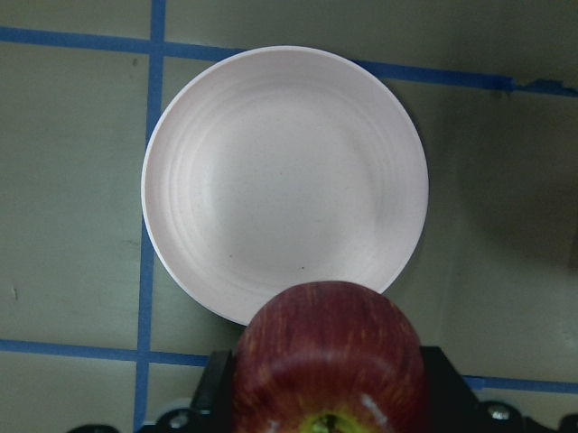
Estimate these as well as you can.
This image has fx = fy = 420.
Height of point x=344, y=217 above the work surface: 0 cm
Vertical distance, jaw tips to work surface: 17 cm
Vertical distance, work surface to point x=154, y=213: 2 cm
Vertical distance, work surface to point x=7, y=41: 0 cm
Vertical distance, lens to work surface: 32 cm
